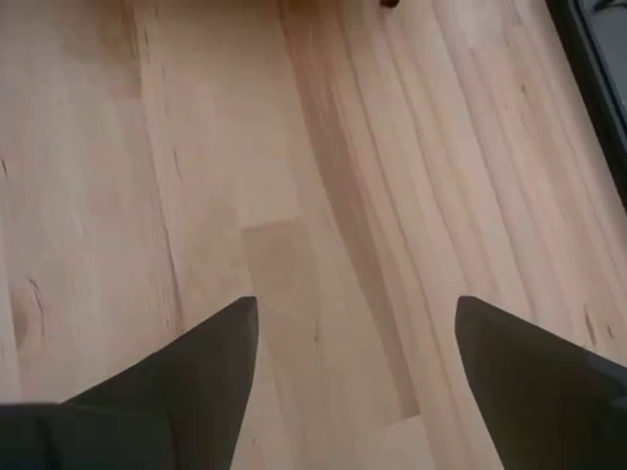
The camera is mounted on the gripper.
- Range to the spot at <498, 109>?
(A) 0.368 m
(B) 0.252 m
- A
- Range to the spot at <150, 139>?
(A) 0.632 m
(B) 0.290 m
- B
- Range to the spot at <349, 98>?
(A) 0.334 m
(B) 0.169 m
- A
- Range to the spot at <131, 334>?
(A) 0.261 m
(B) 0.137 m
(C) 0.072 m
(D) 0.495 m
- A
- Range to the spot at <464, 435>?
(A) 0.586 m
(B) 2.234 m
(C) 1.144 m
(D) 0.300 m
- D
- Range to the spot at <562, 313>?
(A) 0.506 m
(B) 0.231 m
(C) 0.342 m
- C
